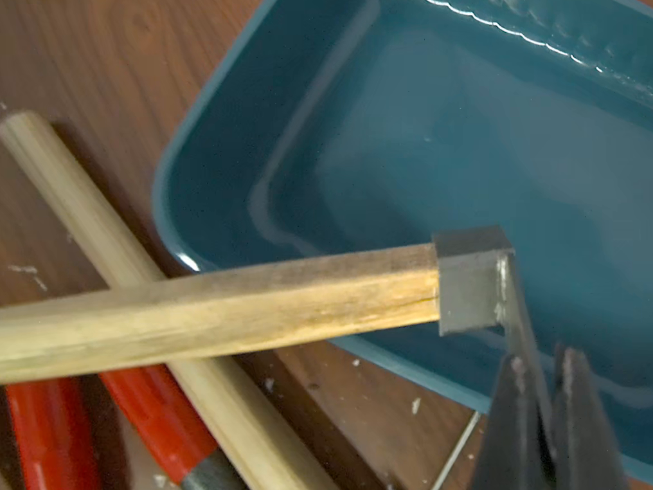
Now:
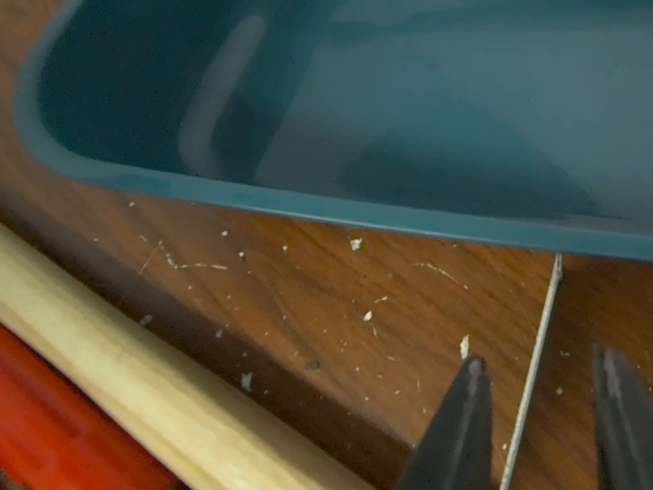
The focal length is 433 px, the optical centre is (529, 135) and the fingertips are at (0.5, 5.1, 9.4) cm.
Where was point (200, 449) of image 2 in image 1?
[237, 438]
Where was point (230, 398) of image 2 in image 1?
[258, 403]
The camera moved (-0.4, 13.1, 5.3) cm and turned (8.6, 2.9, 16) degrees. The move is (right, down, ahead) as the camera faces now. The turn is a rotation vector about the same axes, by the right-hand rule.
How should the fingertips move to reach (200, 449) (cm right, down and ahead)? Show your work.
Match in image 1: (237, 438)
Lens distortion: small
Corrected for the turn = (237, 438) rotated by (-8.6, -2.9, -16) degrees = (281, 650)
Disparity in y = 650 − 449 = 201 px
Pixels from centre = 650 − 135 = 515 px
Depth = (focal length × move down − pixels from centre × move ahead) ÷ disparity = (433 × 13.1 − 515 × 5.3) ÷ 201 = (5672.3 − 2729.5) ÷ 201 = 2942.8 ÷ 201 = 14.6 cm
Right of the camera ≈ -11.2 cm
Down from the camera ≈ 9.9 cm
Offset = (right, down, depth) − fingertips = (-11.2, 9.9, 14.6) − (0.5, 5.1, 9.4) = (-11.7, 4.8, 5.2) cm
Between the fingers? no
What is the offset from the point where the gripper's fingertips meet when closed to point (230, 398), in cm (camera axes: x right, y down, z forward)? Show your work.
Match in image 1: (258, 403)
Lens distortion: small
Corrected for the turn = (258, 403) rotated by (-8.6, -2.9, -16) degrees = (298, 596)
Disparity in y = 596 − 398 = 198 px
Pixels from centre = 596 − 135 = 461 px
Depth = (focal length × move down − pixels from centre × move ahead) ÷ disparity = (433 × 13.1 − 461 × 5.3) ÷ 198 = (5672.3 − 2443.3) ÷ 198 = 3229 ÷ 198 = 16.3 cm
Right of the camera ≈ -11.3 cm
Down from the camera ≈ 9.3 cm
Offset = (right, down, depth) − fingertips = (-11.3, 9.3, 16.3) − (0.5, 5.1, 9.4) = (-11.8, 4.2, 6.9) cm
Between the fingers? no
